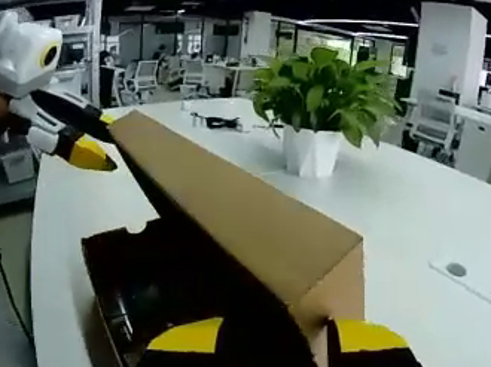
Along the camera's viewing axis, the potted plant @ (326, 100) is 69.4cm out.
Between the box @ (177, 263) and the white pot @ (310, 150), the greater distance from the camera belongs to the white pot.
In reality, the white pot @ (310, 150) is 13.6cm wide.
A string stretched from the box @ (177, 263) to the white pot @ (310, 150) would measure 46.1cm.
